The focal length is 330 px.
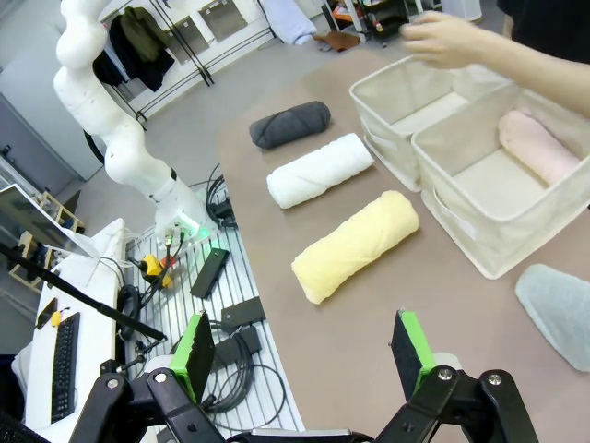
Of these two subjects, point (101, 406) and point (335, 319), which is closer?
point (101, 406)

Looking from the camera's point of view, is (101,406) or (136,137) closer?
(101,406)

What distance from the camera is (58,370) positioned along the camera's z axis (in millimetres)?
843

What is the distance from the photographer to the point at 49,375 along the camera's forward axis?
853 mm

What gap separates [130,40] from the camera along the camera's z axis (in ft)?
10.202

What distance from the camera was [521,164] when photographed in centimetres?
53.0

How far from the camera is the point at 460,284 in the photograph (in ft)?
1.544

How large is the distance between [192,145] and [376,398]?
300.7 cm

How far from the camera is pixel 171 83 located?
3884 millimetres

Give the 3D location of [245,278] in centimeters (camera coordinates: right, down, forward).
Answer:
(-13.0, 12.6, 85.7)

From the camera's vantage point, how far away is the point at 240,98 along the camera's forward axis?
319.1 centimetres

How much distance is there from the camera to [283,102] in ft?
3.269

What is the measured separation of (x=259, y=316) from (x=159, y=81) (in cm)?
398.7

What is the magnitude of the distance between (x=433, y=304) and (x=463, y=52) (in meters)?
0.376

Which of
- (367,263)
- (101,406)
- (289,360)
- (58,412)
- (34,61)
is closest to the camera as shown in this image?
(101,406)

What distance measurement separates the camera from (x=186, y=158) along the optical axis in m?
2.921

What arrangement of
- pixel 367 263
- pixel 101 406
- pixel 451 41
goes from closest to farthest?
pixel 101 406, pixel 451 41, pixel 367 263

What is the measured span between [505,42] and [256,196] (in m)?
0.612

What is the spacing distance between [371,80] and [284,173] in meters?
0.270

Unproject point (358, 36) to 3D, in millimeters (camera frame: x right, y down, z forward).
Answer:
(628, -1939, 2939)

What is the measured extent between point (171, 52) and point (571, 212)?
433.1cm

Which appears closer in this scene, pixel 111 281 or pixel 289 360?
pixel 289 360

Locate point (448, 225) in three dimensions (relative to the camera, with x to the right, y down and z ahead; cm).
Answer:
(24.9, -0.7, 50.8)
